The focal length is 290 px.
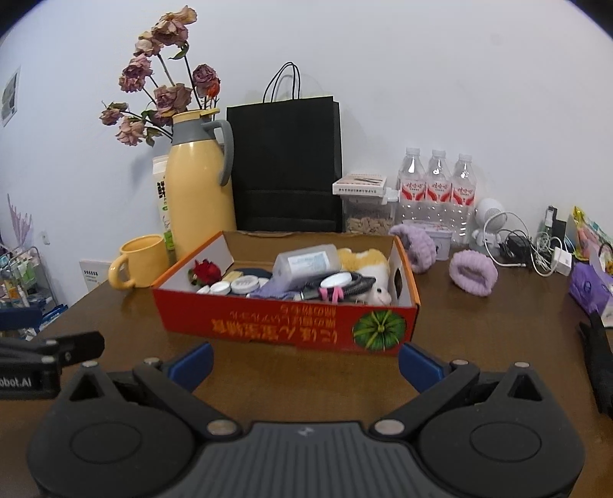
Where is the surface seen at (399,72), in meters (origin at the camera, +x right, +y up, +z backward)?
(0.213, 0.471, -0.508)

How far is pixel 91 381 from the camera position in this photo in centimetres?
6.6

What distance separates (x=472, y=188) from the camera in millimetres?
544

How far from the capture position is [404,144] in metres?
0.587

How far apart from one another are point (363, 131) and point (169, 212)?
1.534 ft

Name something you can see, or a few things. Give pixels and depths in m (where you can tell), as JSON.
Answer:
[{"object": "clear bottle", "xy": [307, 262]}, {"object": "red box", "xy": [287, 326], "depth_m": 0.315}]

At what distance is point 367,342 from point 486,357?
0.521 feet

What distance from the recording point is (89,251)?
1.010m

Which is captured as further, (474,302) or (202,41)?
(202,41)

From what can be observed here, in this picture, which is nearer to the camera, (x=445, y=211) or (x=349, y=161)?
(x=445, y=211)

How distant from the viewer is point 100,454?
0.120ft

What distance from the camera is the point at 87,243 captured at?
990 mm

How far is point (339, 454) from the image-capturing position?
0.047 m

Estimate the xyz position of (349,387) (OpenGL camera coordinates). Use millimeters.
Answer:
(43, -114, -275)

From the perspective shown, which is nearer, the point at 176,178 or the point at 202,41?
the point at 176,178

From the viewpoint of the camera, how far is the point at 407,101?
53.8cm

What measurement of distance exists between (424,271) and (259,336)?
1.071 feet

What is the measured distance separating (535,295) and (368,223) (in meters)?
0.370
